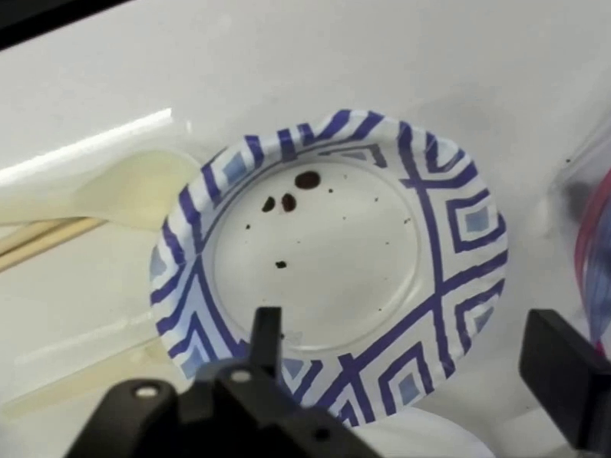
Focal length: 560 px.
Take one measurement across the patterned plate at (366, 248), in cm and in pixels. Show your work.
True size ~ 14.3 cm
Edge pixels: (172, 212), (494, 307)
Apparent size = sqrt((494 - 172)**2 + (307 - 212)**2) = 336 px
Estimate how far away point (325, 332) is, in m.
0.28
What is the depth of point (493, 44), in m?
0.23
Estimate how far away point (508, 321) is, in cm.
30.0
